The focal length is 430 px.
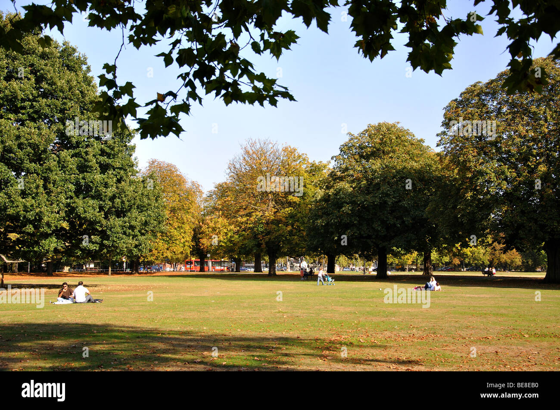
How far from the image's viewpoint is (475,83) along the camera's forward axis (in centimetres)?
4128

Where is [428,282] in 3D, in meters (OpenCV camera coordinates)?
(10.09, 5.27, 29.52)

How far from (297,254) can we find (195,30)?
5928cm

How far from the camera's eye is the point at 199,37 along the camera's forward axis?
617 cm

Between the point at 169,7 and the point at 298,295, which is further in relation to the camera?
the point at 298,295

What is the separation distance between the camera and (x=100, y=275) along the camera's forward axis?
66125 mm

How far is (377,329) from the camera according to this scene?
12.5m

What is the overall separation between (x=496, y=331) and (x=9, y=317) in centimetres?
1577

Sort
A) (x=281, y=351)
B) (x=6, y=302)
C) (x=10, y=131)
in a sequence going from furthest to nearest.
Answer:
(x=10, y=131) → (x=6, y=302) → (x=281, y=351)

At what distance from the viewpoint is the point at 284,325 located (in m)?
13.5

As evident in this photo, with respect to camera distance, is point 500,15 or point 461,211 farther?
point 461,211

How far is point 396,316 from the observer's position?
50.6ft

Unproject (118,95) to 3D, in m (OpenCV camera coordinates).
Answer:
(-2.59, -1.77, 6.98)

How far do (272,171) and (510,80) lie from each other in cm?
5154

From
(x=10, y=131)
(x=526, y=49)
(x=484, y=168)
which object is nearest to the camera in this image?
(x=526, y=49)

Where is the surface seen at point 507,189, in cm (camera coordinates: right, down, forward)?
(1743, -122, 3331)

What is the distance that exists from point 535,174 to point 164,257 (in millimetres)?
52105

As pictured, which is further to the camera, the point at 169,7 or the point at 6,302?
the point at 6,302

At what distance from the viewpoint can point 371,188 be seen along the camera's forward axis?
151 feet

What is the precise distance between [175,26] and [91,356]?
642cm

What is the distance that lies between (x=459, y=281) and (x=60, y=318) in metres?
38.9

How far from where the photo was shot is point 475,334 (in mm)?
11633

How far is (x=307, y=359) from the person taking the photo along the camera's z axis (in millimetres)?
8469
